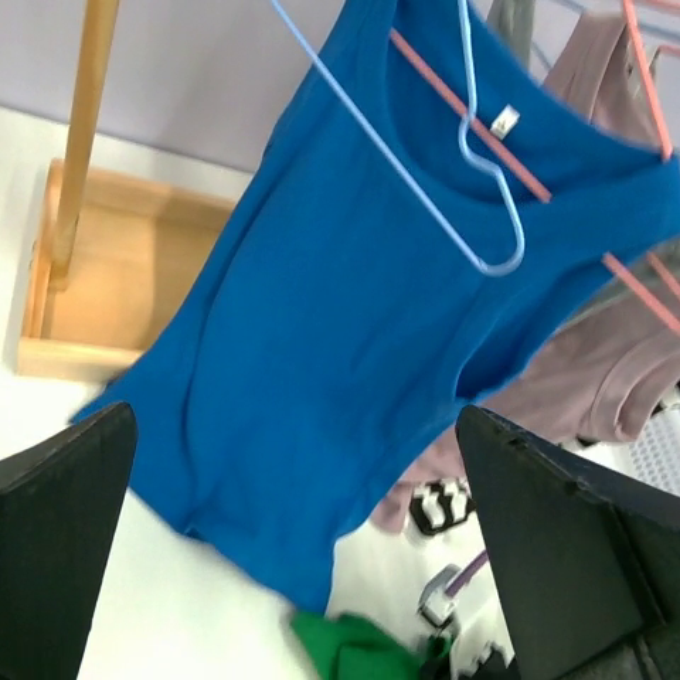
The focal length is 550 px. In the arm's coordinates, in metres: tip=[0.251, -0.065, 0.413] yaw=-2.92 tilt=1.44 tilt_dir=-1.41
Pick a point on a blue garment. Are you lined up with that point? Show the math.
Blue garment: pixel (336, 333)
Going straight down, the gripper lands at: (94, 596)
Offset right in the picture ≈ 0.151 m
Offset up in the picture ≈ 0.217 m
Picture right, in the arm's axes = (cos(yaw), sin(yaw)) = (cos(-2.92), sin(-2.92)) = (-0.976, -0.220)
Picture up, in the arm's axes = (-sin(yaw), cos(yaw)) = (0.220, -0.976)
Move = offset right · picture right + offset up · picture up = 0.151 · (-0.976, -0.220) + 0.217 · (0.220, -0.976) = (-0.100, -0.245) m
New position = tip + move = (0.251, -0.065) + (-0.100, -0.245) = (0.151, -0.310) m
Distance to move = √((-0.100)² + (-0.245)²) = 0.265 m
Lined up (within 0.02 m)? 0.265 ≥ 0.02, so no
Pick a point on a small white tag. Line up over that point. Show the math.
Small white tag: pixel (509, 116)
Going straight down, the gripper lands at: (94, 596)
Offset right in the picture ≈ 0.158 m
Offset up in the picture ≈ 0.257 m
Picture right, in the arm's axes = (cos(yaw), sin(yaw)) = (cos(-2.92), sin(-2.92)) = (-0.976, -0.220)
Picture up, in the arm's axes = (-sin(yaw), cos(yaw)) = (0.220, -0.976)
Move = offset right · picture right + offset up · picture up = 0.158 · (-0.976, -0.220) + 0.257 · (0.220, -0.976) = (-0.098, -0.286) m
New position = tip + move = (0.251, -0.065) + (-0.098, -0.286) = (0.153, -0.351) m
Distance to move = √((-0.098)² + (-0.286)²) = 0.302 m
Lined up to begin with (within 0.02 m)? 0.302 ≥ 0.02, so no
